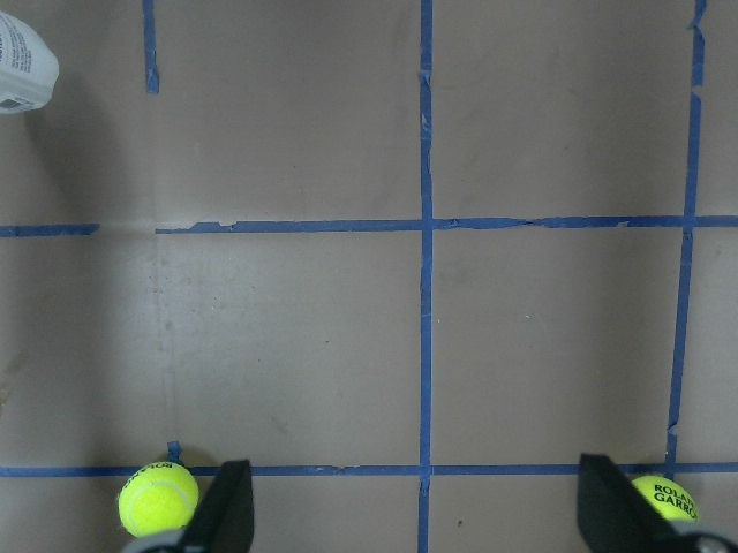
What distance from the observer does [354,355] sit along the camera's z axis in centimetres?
50.5

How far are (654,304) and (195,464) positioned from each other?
1.525 feet

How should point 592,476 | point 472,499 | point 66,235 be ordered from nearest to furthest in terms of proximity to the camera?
point 592,476 < point 66,235 < point 472,499

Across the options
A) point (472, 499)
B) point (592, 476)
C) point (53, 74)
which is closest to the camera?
point (592, 476)

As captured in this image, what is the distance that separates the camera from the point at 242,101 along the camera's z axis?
1.552ft

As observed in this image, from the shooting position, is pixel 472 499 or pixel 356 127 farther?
pixel 472 499

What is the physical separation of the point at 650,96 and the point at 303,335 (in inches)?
14.94

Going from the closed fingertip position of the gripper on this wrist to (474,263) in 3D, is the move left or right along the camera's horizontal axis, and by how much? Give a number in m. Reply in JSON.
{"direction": "right", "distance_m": 0.080}

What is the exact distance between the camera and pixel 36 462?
524 mm

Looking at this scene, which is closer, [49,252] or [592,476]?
[592,476]

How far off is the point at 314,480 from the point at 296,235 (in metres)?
0.24

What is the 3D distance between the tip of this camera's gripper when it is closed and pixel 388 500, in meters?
0.40

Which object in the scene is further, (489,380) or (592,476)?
(489,380)

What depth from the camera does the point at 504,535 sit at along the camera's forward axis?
1.739 feet

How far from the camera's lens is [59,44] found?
46.8cm

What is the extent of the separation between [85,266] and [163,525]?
0.802 feet

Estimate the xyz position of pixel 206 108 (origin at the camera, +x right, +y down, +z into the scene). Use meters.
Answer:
(-0.150, -0.146, 0.474)

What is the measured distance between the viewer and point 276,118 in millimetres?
475

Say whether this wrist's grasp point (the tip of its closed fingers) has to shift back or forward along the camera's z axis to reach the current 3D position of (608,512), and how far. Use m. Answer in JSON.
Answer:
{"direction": "back", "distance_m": 0.033}

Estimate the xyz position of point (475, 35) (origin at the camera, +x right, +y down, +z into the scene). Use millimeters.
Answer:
(87, -207, 463)

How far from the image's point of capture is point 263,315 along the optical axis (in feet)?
1.64

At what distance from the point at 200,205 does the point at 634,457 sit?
1.570 feet

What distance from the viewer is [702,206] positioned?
48.2 cm

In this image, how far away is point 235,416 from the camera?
51.5cm

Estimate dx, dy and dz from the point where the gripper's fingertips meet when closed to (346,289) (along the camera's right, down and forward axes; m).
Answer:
(-0.038, -0.044, 0.336)

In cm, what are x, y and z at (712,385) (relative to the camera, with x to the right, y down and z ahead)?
(32.0, 10.7, 50.6)

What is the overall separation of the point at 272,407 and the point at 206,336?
92mm
